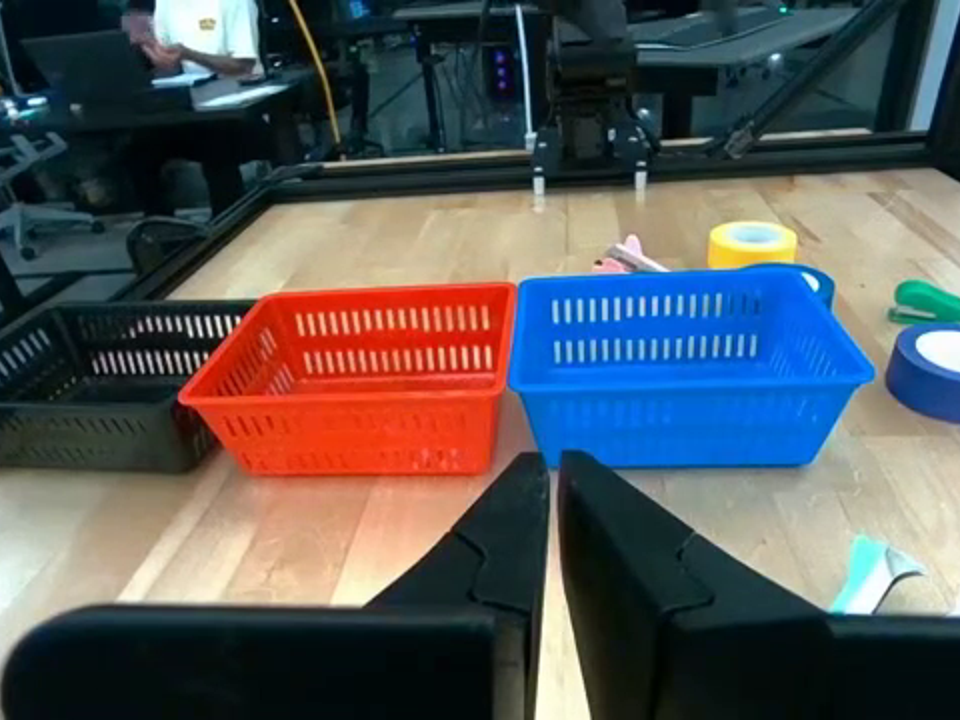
Reading the image from its top edge downward, does the blue tape roll at [959, 371] come after the yellow tape roll at [747, 243]?
A. no
B. yes
B. yes
If a plan requires the blue tape roll at [959, 371] to be left of the gripper in the camera view, is that requirement met?
A. no
B. yes
A. no
Of the two upright gridlines in a rule-of-thirds overlay, which one, left or right, is closer to the blue tape roll at [959, 371]?
A. left
B. right
B. right
To lose sight of the yellow tape roll at [747, 243] as quickly as possible by panning, which way should the camera go, right or left?
A. left
B. right
A. left
Suppose someone pokes the black basket at [119, 361] so it slides left in the picture; does it go away from the centre or toward the centre of the frame?
A. away from the centre
B. toward the centre
A. away from the centre
